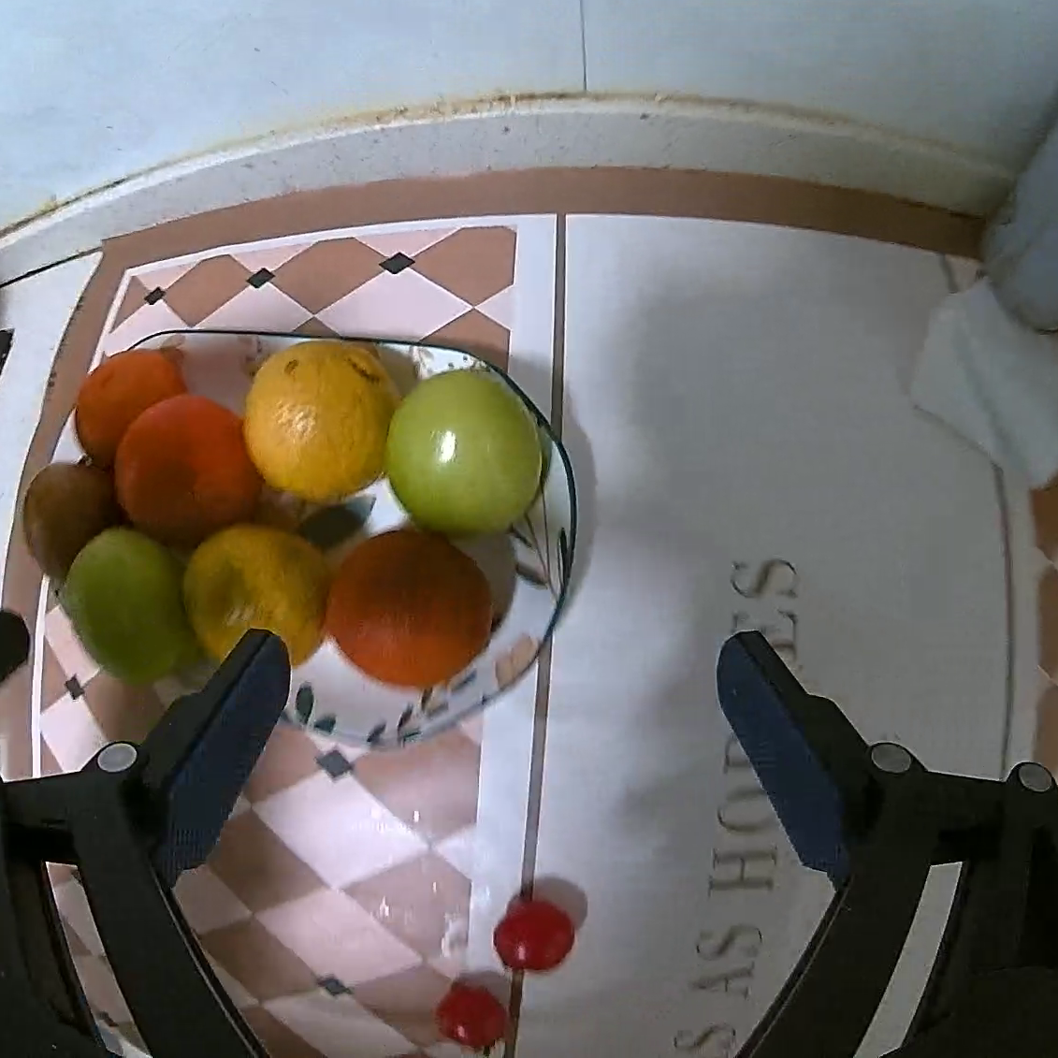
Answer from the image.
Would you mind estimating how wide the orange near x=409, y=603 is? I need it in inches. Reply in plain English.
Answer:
The real-world width of the orange near x=409, y=603 is close to 2.1 inches.
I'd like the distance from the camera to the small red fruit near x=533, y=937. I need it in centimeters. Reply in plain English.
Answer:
The small red fruit near x=533, y=937 is at a depth of 16.6 centimeters.
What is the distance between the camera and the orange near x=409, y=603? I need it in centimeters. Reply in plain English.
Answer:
Measured from the camera, the orange near x=409, y=603 is 17.4 centimeters away.
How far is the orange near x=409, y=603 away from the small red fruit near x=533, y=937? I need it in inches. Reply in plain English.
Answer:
Measured point to point, the orange near x=409, y=603 and the small red fruit near x=533, y=937 are 5.5 inches apart.
